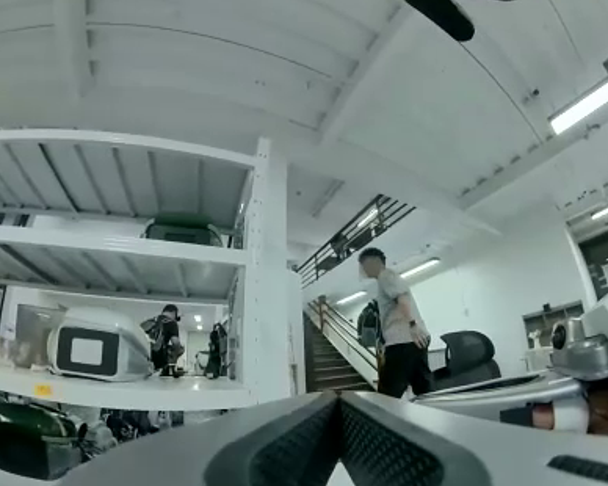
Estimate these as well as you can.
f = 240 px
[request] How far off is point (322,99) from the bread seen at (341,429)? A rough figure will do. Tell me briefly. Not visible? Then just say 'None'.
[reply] None
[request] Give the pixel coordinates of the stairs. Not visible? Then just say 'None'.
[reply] (332,364)
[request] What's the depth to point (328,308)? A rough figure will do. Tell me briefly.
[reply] The estimated depth of point (328,308) from the camera is 4.8 m.
